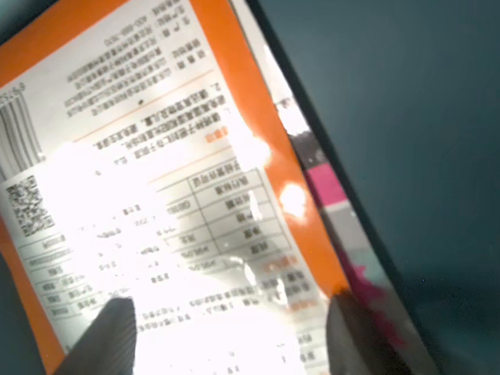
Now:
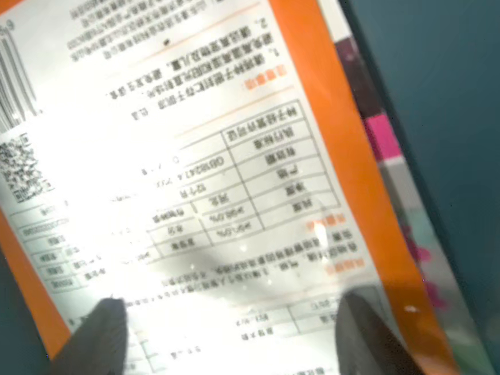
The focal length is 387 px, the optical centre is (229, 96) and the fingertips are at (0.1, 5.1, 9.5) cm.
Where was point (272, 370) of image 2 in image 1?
out of view
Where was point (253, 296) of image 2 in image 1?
[221, 330]
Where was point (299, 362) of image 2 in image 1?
out of view
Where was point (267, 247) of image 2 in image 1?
[231, 284]
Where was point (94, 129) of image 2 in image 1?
[85, 174]
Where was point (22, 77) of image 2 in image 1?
[29, 129]
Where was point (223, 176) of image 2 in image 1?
[190, 218]
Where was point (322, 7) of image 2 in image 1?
[263, 73]
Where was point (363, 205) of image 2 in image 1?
[310, 249]
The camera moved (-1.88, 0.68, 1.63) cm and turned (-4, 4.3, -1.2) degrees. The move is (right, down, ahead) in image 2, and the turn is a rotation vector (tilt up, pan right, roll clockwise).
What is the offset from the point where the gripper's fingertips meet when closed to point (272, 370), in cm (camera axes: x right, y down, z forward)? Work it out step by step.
Match in image 1: out of view, so can't triangulate
Estimated depth ~ 9.8 cm
Right of the camera ~ 1.1 cm
Down from the camera ~ 6.5 cm
From the fingertips = (right, down, depth) - fingertips = (1.1, 6.5, 9.8) - (0.1, 5.1, 9.5) = (1.0, 1.4, 0.3) cm
Between the fingers? maybe
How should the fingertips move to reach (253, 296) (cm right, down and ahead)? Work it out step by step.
Match in image 1: (221, 330)
Lens distortion: small
Without the rotation = (221, 330) rotated by (4, -4.3, 1.2) degrees = (188, 295)
Shift in x = 188 - 253 = -65 px
Pixels from centre = 188 - 229 = -41 px
Depth = (focal length * move right - pixels from centre * move ahead) / shift = (387 * (-1.88) - (-41) * 1.63) / (-65) = (-727.56 - (-66.83)) / (-65) = -660.73 / (-65) = 10.2 cm
Right of the camera ~ 0.6 cm
Down from the camera ~ 4.9 cm
From the fingertips = (right, down, depth) - fingertips = (0.6, 4.9, 10.2) - (0.1, 5.1, 9.5) = (0.5, -0.2, 0.7) cm
Between the fingers? maybe
